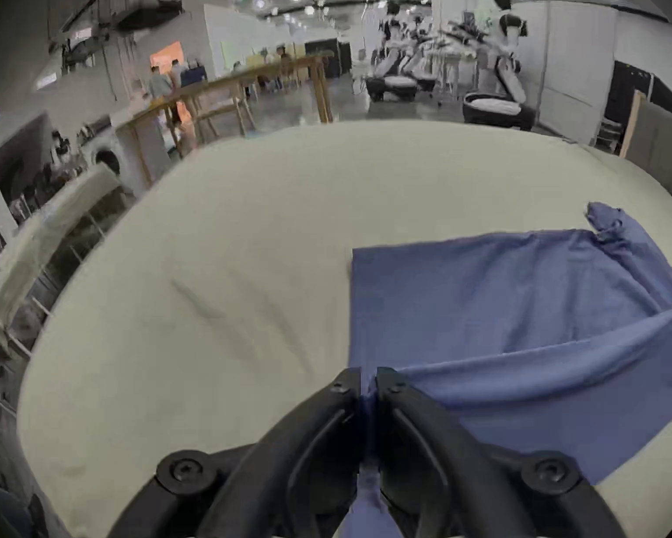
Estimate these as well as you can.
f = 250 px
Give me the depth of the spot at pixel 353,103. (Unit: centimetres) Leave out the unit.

319.7

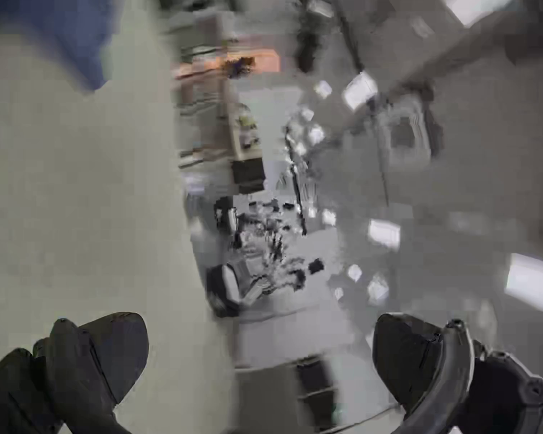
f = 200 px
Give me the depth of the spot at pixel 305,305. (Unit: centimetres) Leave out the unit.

325.4

